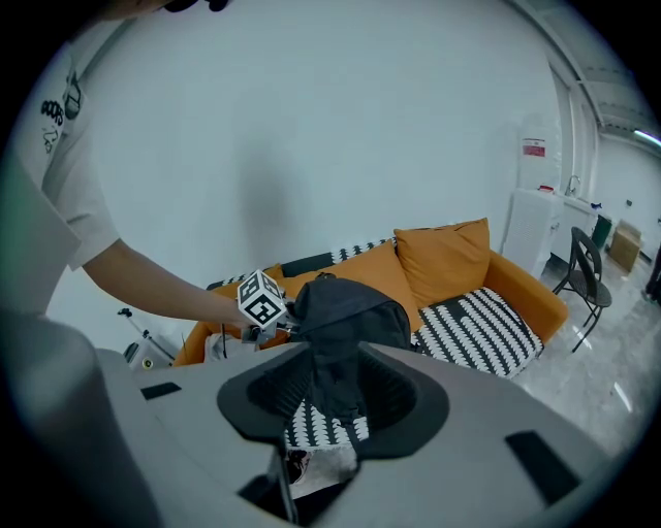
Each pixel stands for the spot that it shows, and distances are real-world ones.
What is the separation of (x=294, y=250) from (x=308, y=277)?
0.203 meters

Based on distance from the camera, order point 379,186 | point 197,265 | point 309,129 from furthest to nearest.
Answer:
point 197,265, point 379,186, point 309,129

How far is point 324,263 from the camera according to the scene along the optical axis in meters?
0.724

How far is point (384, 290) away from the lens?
566 millimetres

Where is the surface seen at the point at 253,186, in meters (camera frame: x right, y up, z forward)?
(-0.335, 0.336, 0.584)

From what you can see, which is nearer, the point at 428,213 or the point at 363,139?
the point at 363,139

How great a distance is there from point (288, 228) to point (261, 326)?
49.9 cm

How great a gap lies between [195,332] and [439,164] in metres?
1.390

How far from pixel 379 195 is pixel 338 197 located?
0.190m

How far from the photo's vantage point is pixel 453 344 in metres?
0.491

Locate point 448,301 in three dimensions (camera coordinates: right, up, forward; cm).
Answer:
(57.5, -18.2, 65.7)

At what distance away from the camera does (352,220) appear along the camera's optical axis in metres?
0.704

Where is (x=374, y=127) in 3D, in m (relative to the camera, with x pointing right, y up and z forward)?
(0.174, 0.570, 0.512)

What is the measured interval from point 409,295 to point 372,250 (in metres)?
0.238

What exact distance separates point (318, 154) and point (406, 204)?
0.462m

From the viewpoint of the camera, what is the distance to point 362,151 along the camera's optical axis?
0.560 m

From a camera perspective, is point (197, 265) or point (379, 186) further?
point (197, 265)

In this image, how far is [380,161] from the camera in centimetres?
58.4

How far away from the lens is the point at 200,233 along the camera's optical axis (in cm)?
64.8

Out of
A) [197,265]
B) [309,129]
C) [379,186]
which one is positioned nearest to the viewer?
[309,129]

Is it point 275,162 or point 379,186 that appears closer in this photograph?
point 275,162

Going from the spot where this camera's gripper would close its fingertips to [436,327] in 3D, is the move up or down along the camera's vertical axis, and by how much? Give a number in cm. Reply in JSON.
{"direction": "down", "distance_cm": 21.7}

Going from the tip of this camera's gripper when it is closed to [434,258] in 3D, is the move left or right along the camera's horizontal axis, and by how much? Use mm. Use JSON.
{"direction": "right", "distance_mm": 428}

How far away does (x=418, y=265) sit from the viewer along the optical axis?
58.6cm

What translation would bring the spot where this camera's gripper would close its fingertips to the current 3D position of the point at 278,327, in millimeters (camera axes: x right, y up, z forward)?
(-113, -87, 219)

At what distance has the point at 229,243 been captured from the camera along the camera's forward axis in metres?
0.691

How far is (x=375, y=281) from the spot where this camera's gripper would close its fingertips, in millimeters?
498
